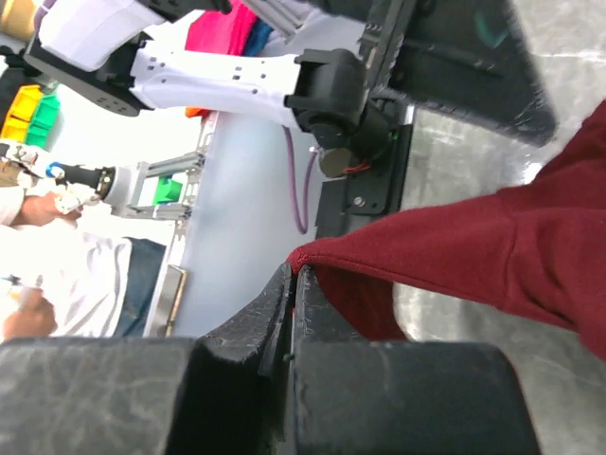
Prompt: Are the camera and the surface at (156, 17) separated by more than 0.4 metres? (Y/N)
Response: N.

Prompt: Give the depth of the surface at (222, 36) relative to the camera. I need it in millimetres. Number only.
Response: 775

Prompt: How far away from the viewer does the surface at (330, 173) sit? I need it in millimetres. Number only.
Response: 522

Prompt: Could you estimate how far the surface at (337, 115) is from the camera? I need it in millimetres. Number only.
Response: 372

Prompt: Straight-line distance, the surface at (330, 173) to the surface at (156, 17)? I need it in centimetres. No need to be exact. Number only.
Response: 30

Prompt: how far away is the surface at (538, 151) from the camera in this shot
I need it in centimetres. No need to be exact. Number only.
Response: 35

